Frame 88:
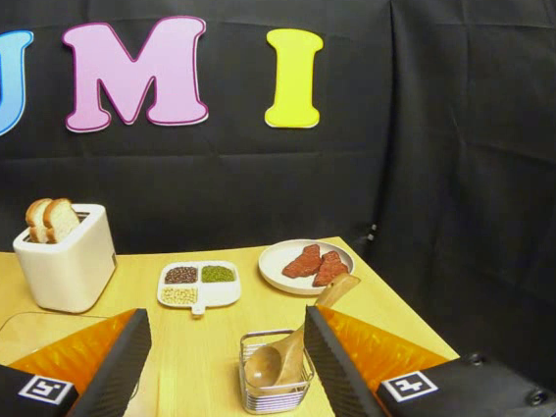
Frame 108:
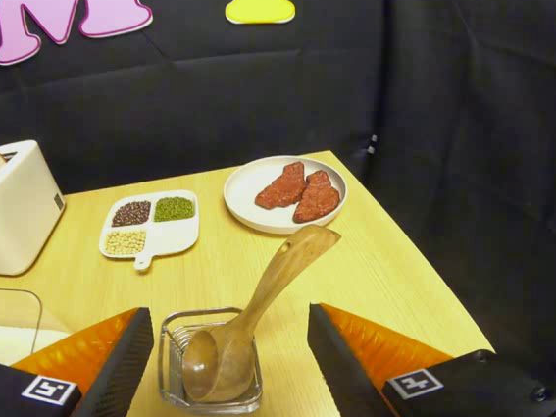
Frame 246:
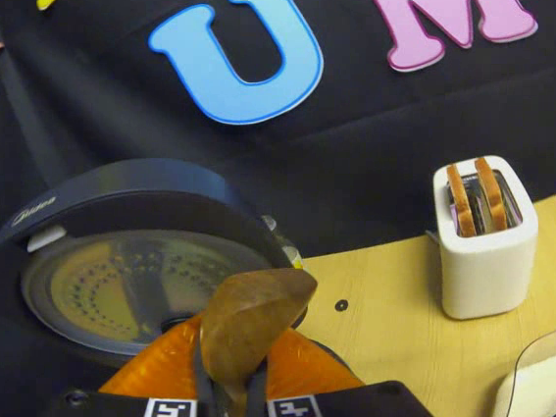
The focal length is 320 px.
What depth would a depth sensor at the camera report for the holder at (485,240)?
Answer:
Its depth is about 11.9 inches.
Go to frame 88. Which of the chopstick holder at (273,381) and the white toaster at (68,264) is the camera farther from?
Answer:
It would be the white toaster.
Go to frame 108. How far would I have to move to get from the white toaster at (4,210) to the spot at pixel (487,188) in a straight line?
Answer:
Approximately 37.9 inches.
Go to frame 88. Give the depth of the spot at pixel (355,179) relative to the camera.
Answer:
Roughly 38.2 inches.
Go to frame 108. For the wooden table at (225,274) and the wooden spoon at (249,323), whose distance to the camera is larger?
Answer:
The wooden table is more distant.
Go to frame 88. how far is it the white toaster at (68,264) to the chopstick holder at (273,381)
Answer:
Approximately 14.8 inches.
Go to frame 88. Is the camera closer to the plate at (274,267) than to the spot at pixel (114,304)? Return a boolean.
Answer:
false
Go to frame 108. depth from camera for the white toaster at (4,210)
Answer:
Looks like 12.7 inches.
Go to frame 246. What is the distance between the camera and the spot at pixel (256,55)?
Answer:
Roughly 20.6 inches.
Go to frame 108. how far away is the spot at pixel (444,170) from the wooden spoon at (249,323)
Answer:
approx 28.3 inches
